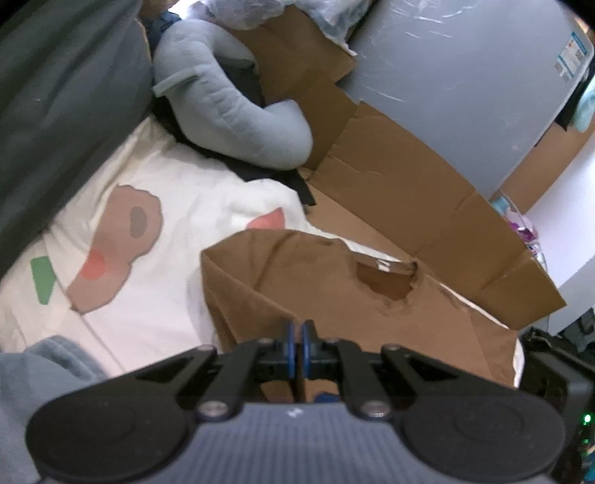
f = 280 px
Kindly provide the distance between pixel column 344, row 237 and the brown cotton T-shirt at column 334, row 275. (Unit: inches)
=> Straight line: 6.2 in.
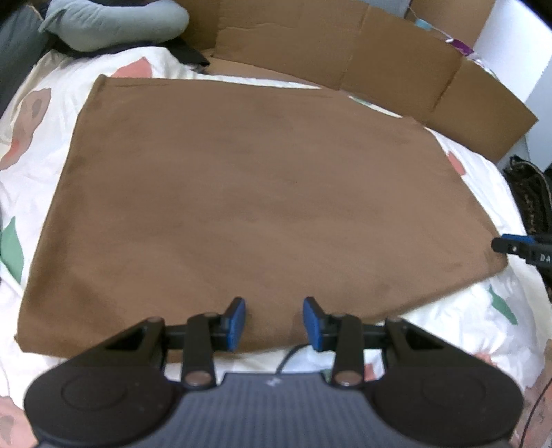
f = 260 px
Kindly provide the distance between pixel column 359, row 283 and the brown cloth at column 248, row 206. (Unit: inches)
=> Straight line: 4.6 in.
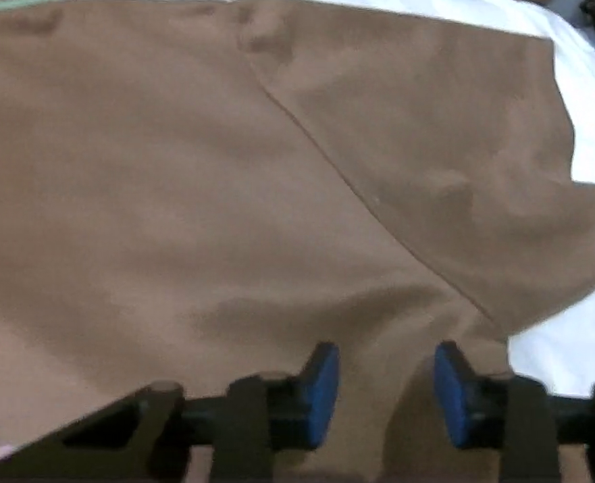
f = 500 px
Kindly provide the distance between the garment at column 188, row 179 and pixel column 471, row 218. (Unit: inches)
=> Straight line: 5.1 in.
